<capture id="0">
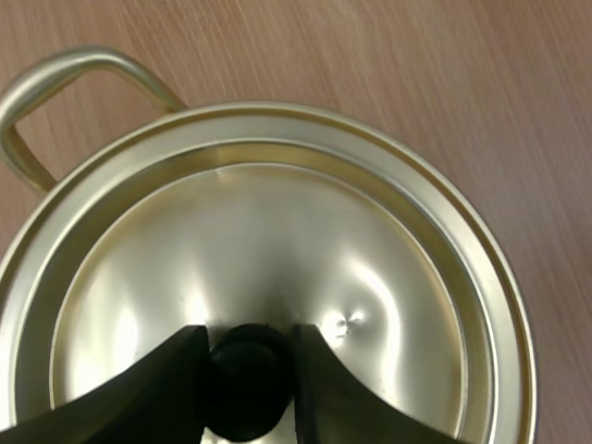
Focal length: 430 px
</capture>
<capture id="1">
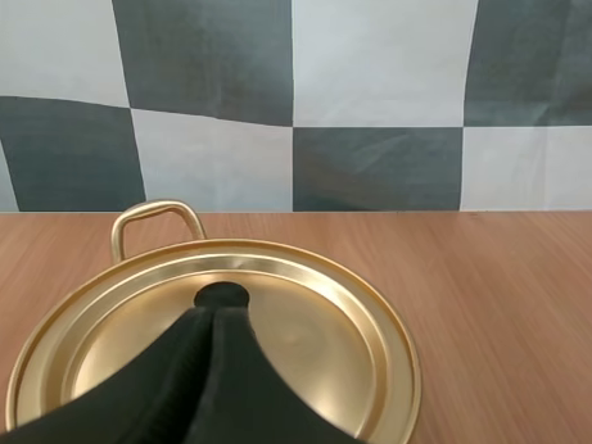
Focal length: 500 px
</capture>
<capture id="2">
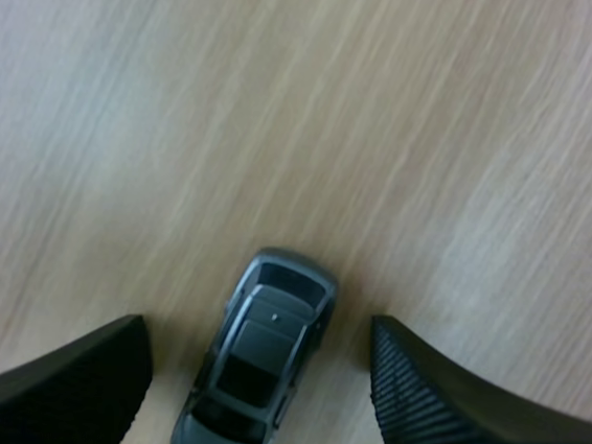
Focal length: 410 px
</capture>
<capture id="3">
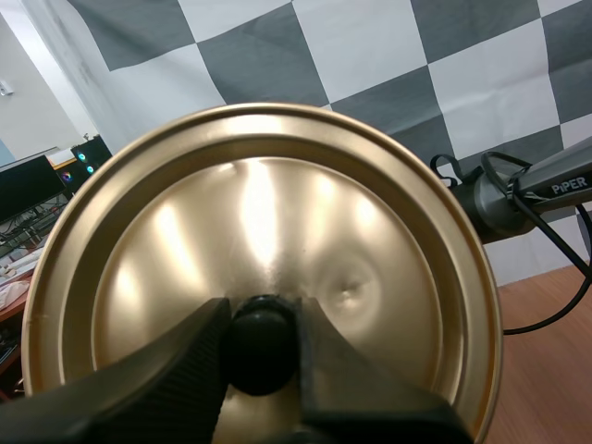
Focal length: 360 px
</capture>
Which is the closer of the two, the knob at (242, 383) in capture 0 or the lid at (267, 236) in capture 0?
The knob
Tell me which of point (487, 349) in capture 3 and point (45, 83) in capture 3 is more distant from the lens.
Point (45, 83) in capture 3
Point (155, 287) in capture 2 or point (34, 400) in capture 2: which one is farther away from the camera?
Point (155, 287) in capture 2
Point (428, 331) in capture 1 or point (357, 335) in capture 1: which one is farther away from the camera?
Point (428, 331) in capture 1
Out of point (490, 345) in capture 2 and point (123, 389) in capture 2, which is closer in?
Point (123, 389) in capture 2
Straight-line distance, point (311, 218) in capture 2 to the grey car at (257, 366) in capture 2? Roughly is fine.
About 0.05 meters
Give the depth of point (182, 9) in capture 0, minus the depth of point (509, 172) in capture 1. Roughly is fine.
-0.26 meters
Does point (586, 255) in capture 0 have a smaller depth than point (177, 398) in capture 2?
No
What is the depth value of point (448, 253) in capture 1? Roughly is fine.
About 0.41 meters
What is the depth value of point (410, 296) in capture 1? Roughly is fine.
About 0.37 meters
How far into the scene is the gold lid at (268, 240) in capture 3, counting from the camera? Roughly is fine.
About 0.15 meters
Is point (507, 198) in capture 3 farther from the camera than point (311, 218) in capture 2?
Yes
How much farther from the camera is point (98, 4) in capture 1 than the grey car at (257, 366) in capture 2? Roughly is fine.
0.30 meters
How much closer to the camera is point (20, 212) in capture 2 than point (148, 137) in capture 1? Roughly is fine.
0.35 meters
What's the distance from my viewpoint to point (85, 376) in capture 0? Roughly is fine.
About 0.14 meters
